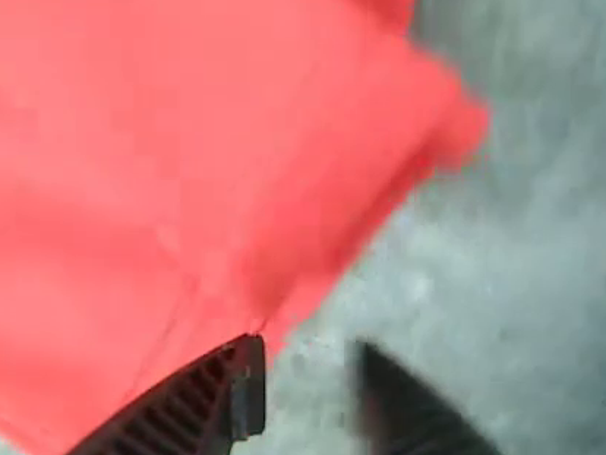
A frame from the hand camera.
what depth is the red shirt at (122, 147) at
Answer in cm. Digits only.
15.7
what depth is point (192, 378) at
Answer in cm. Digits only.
11.6
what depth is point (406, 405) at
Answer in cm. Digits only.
10.7
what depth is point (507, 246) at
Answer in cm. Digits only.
16.6
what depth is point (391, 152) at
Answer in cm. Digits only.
15.2
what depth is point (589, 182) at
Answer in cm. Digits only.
15.8
